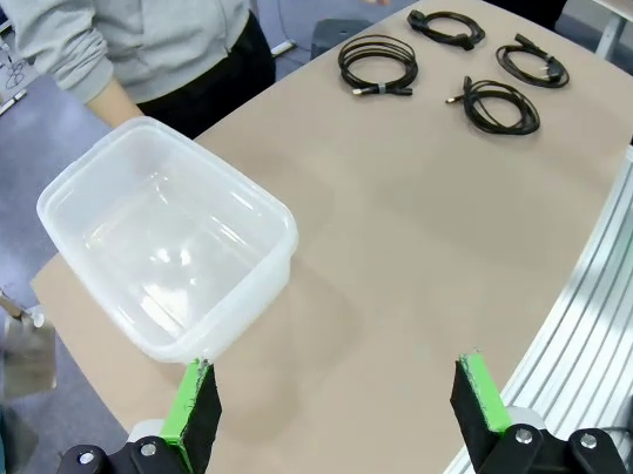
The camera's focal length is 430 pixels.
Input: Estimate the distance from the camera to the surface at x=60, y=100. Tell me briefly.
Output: Around 237.4 centimetres.
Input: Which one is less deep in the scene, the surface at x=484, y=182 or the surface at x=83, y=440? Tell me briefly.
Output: The surface at x=484, y=182 is in front.
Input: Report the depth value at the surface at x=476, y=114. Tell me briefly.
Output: Estimated at 66.5 centimetres.
